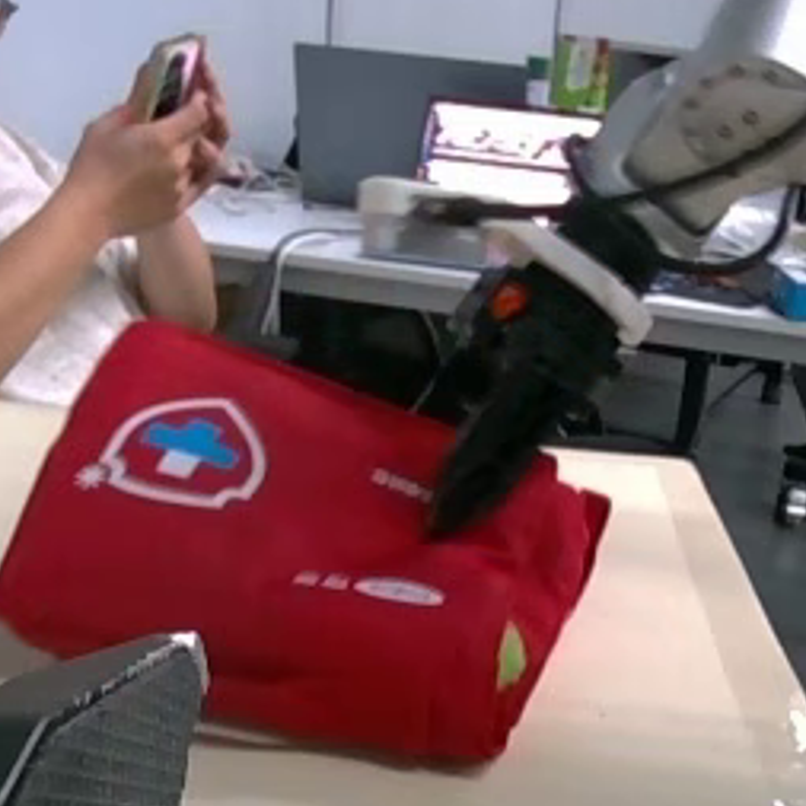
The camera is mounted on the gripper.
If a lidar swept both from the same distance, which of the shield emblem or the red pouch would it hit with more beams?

the red pouch

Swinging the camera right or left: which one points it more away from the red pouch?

right

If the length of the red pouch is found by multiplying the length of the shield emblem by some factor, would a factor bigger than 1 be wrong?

no

